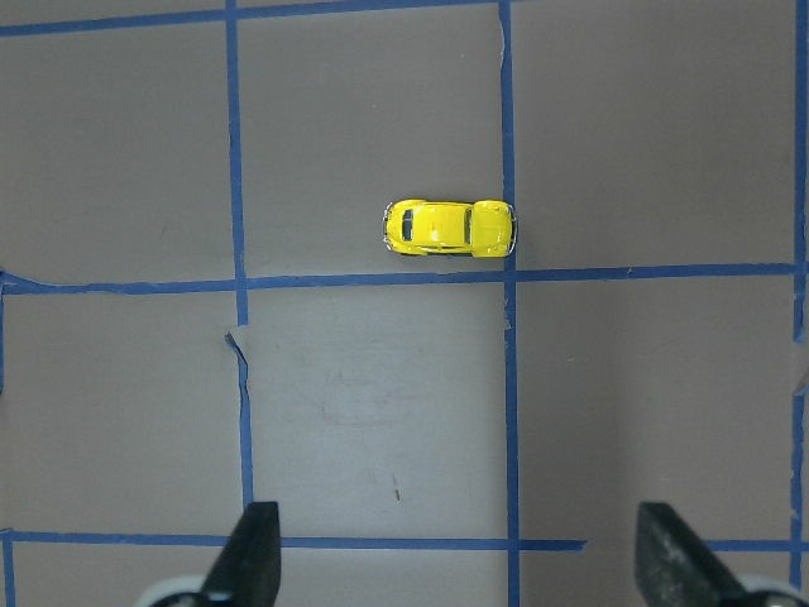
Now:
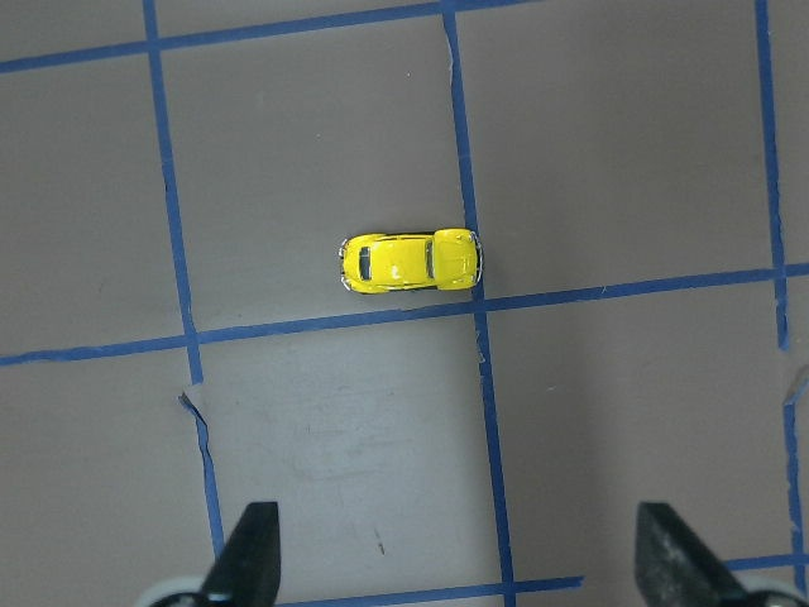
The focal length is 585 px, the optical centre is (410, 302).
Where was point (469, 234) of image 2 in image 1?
[506, 206]
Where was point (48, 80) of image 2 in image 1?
[135, 37]
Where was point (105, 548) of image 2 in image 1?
[144, 470]
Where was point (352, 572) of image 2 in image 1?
[368, 515]
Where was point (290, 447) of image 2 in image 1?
[321, 392]
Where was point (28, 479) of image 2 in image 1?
[81, 400]
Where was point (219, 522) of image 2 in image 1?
[249, 455]
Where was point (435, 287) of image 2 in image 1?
[470, 254]
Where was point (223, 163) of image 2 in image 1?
[285, 125]
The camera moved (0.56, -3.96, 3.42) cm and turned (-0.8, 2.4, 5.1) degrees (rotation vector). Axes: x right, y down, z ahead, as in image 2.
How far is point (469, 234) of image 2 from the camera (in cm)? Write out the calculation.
Same point in image 1: (506, 206)
Lens distortion: small
With the camera's turn undone = (506, 206) rotated by (0.8, -2.4, -5.1) degrees = (472, 191)
Parallax in y = 191 - 234 = -43 px
Pixels from centre = 191 - 302 = -111 px
Depth = (focal length * move down - pixels from centre * move ahead) / parallax = (585 * (-3.96) - (-111) * 3.42) / (-43) = (-2316.6 - (-379.62)) / (-43) = -1936.98 / (-43) = 45.0 cm
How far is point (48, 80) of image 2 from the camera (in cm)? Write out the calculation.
Same point in image 1: (135, 37)
Lens distortion: small
With the camera's turn undone = (135, 37) rotated by (0.8, -2.4, -5.1) degrees = (79, 49)
Parallax in x = 79 - 48 = 31 px
Pixels from centre = 79 - 410 = -331 px
Depth = (focal length * move right - pixels from centre * move ahead) / parallax = (585 * 0.56 - (-331) * 3.42) / 31 = (327.6 - (-1132.02)) / 31 = 1459.62 / 31 = 47.1 cm
